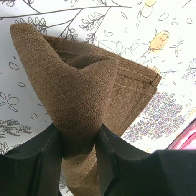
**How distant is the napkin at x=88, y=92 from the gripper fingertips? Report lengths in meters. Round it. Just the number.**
0.05

